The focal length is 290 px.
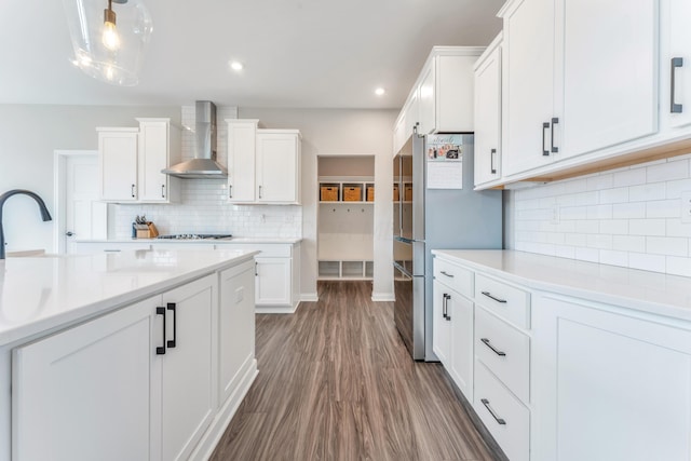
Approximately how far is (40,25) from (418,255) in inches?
150

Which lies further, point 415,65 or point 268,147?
point 268,147

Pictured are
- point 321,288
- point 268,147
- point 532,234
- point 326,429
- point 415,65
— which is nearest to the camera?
point 326,429

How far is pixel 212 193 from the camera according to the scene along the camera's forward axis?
4188 millimetres

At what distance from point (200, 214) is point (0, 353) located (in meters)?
3.98

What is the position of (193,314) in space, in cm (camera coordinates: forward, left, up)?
(124, 66, -36)

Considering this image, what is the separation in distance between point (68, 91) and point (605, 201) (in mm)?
5678

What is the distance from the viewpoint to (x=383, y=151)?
4.19 m

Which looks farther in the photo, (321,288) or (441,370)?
(321,288)

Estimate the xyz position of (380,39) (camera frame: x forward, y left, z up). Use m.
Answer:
(2.65, -0.32, 1.76)

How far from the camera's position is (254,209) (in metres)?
4.19

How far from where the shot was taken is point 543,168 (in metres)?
1.47

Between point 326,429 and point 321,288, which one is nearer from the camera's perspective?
point 326,429

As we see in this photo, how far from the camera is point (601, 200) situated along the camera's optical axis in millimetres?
1448

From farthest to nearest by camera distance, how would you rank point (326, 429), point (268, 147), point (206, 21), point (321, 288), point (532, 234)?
1. point (321, 288)
2. point (268, 147)
3. point (206, 21)
4. point (532, 234)
5. point (326, 429)

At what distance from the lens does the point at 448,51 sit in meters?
2.18

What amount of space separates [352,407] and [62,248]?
16.1ft

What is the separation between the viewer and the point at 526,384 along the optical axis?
1.13m

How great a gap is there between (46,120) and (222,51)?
3343 mm

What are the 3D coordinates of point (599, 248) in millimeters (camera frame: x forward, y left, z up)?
(1459, -1291, -93)

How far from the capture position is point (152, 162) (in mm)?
3809

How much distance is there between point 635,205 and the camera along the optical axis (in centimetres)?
129

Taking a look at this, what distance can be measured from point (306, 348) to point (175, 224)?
2902 mm
